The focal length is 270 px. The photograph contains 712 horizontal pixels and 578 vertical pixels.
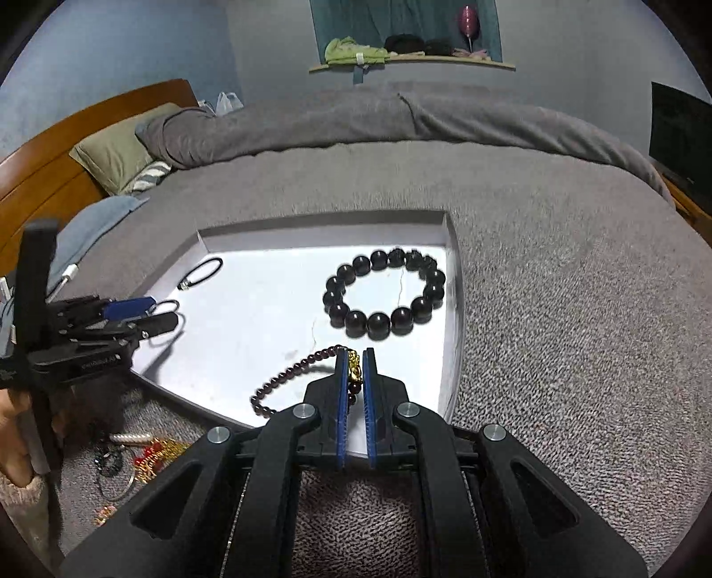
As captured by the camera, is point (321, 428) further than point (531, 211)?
No

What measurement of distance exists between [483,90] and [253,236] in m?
1.17

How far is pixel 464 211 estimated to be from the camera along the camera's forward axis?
0.921 feet

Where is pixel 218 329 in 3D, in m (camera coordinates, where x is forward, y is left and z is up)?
(0.205, 0.109, -0.030)

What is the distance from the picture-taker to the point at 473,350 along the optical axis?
0.498 feet

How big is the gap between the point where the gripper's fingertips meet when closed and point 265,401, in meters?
0.06

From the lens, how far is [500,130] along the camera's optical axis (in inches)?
19.19

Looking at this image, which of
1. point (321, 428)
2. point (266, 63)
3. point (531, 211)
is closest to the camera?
point (321, 428)

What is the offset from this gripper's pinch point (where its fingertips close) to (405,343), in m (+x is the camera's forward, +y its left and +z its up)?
(0.035, -0.031, 0.005)

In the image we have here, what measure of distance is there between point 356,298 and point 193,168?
3.151 ft

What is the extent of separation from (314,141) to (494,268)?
615 mm

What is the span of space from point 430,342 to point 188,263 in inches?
11.19

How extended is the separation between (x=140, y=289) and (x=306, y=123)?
0.62 meters

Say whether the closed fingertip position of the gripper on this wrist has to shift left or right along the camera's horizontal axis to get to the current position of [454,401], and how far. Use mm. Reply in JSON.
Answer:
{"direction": "right", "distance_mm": 40}

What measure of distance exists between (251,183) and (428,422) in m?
0.55

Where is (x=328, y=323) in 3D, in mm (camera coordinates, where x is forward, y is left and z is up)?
(189, 17, -21)

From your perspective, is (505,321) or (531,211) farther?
(531,211)

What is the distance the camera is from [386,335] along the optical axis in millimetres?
171

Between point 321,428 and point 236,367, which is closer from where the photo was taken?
point 321,428

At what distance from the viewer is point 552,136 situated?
43.9 cm

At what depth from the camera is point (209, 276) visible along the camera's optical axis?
0.27 meters

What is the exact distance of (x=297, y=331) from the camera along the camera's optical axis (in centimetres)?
18.9

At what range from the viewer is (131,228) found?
0.50m

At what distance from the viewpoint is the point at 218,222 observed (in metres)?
0.38

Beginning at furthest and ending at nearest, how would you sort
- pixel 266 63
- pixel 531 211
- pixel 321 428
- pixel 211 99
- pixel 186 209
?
pixel 266 63 → pixel 211 99 → pixel 186 209 → pixel 531 211 → pixel 321 428

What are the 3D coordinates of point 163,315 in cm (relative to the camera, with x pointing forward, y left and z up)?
(19.0, 15.8, -2.0)

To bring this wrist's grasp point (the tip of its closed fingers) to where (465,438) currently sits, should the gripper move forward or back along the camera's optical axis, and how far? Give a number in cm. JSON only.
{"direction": "back", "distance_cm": 6.2}
